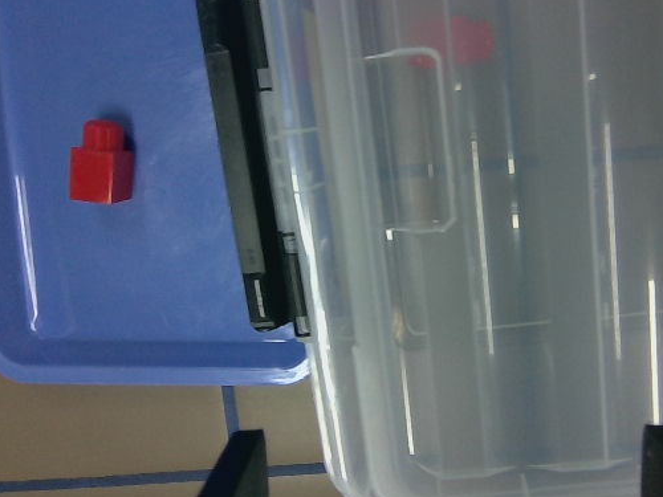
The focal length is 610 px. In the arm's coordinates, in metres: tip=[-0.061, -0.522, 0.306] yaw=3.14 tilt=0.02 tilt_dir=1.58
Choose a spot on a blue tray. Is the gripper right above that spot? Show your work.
Blue tray: at (121, 293)
Spot straight below the gripper: (422, 242)
Offset right in the picture ~ -0.232 m
Offset up in the picture ~ -0.036 m
Picture right, in the arm's axes = (cos(yaw), sin(yaw)) = (cos(3.14), sin(3.14)) = (-1.000, 0.002)
Picture up, in the arm's axes = (-sin(yaw), cos(yaw)) = (-0.002, -1.000)
Move = offset right * picture right + offset up * picture up = -0.232 * (-1.000, 0.002) + (-0.036) * (-0.002, -1.000) = (0.232, 0.036) m
New position = tip + move = (-0.061, -0.522) + (0.232, 0.036) = (0.171, -0.486) m
Length of the move = sqrt(0.232**2 + 0.036**2) = 0.235 m
Lined up (within 0.02 m)? 0.235 >= 0.02, so no
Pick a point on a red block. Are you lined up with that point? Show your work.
Red block: at (100, 163)
Spot straight below the gripper: (422, 242)
Offset right in the picture ~ -0.224 m
Offset up in the picture ~ 0.065 m
Picture right, in the arm's axes = (cos(yaw), sin(yaw)) = (cos(3.14), sin(3.14)) = (-1.000, 0.002)
Picture up, in the arm's axes = (-sin(yaw), cos(yaw)) = (-0.002, -1.000)
Move = offset right * picture right + offset up * picture up = -0.224 * (-1.000, 0.002) + 0.065 * (-0.002, -1.000) = (0.224, -0.065) m
New position = tip + move = (-0.061, -0.522) + (0.224, -0.065) = (0.163, -0.587) m
Length of the move = sqrt(0.224**2 + (-0.065)**2) = 0.233 m
Lined up (within 0.02 m)? 0.233 >= 0.02, so no
